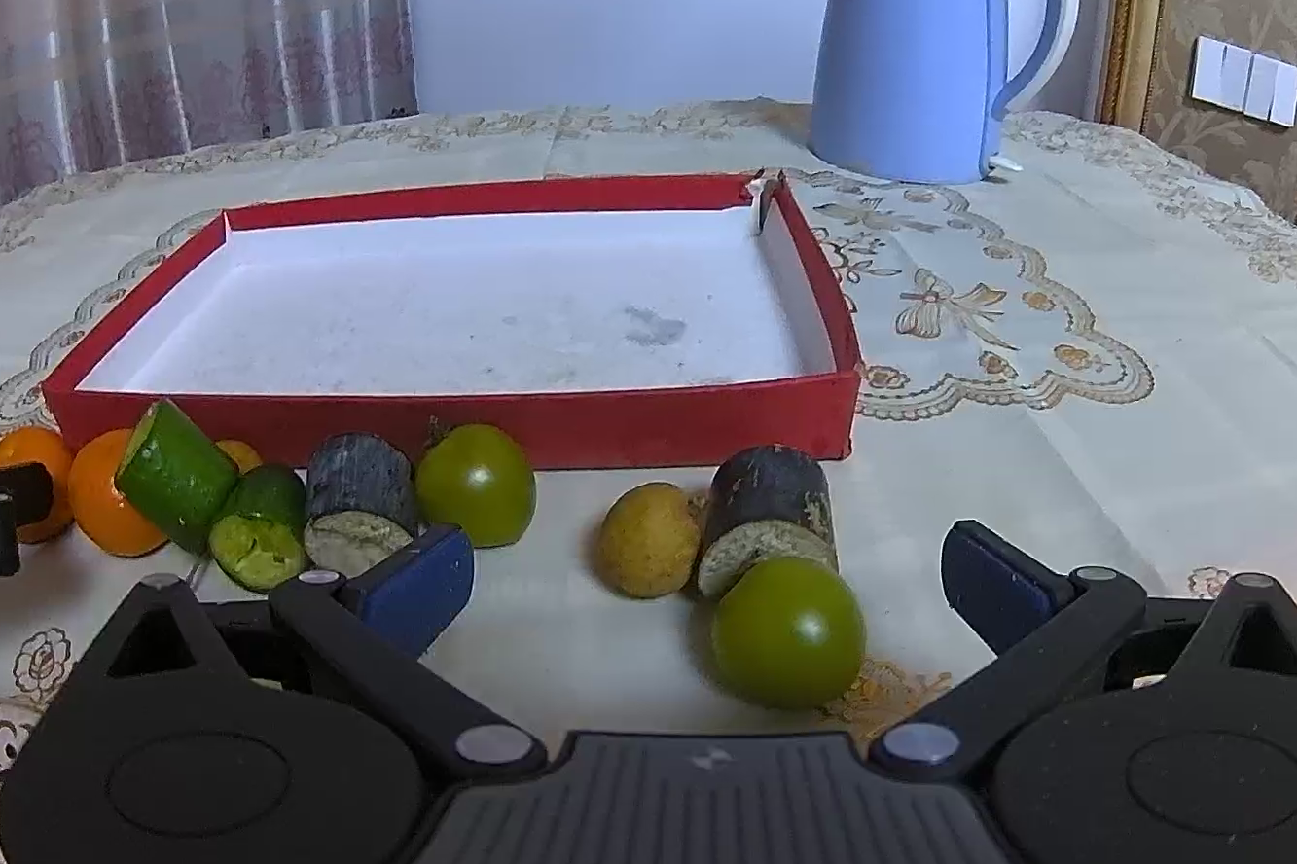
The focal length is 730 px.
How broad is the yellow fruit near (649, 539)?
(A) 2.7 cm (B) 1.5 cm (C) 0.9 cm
(A)
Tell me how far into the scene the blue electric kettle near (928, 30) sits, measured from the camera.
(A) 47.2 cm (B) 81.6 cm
(A)
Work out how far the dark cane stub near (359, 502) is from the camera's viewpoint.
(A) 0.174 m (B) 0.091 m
(A)
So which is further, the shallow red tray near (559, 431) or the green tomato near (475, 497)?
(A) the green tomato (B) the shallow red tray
(B)
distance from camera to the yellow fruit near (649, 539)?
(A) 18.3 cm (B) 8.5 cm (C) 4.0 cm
(A)
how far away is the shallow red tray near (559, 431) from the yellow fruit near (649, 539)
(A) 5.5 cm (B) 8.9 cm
(A)
